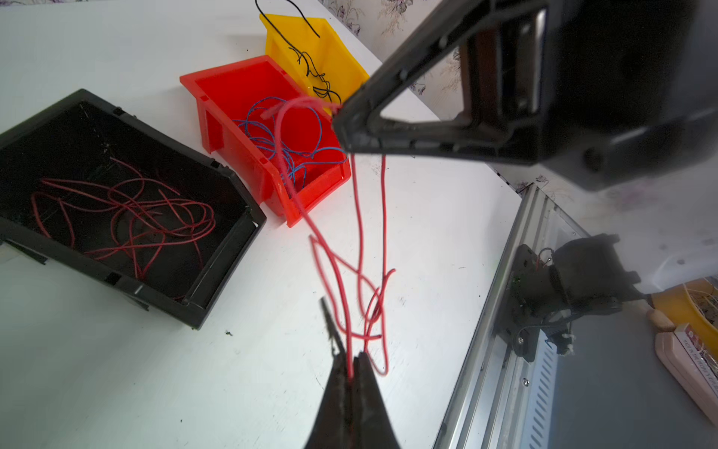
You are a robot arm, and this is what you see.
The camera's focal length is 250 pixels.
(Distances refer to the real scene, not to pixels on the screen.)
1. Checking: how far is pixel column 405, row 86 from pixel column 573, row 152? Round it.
6 centimetres.
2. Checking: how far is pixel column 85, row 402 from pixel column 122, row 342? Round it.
4 centimetres.
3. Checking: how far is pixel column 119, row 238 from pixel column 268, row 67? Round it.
25 centimetres.
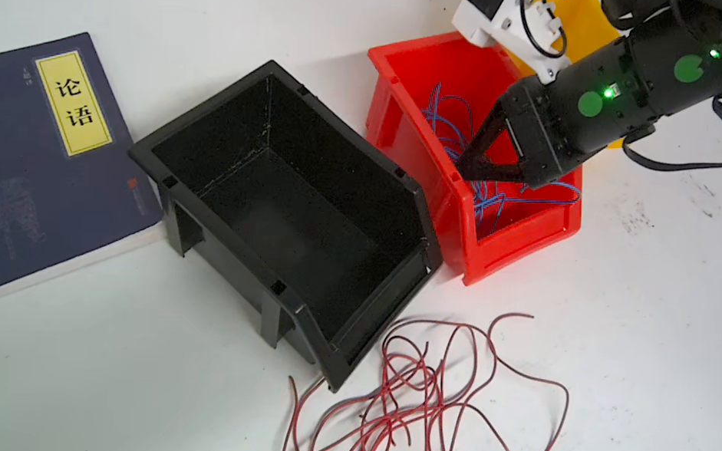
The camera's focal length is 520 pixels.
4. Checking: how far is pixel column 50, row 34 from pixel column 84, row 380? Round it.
28 centimetres.
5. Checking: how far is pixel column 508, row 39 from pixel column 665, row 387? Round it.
28 centimetres.
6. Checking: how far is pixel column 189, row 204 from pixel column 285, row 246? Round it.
10 centimetres.
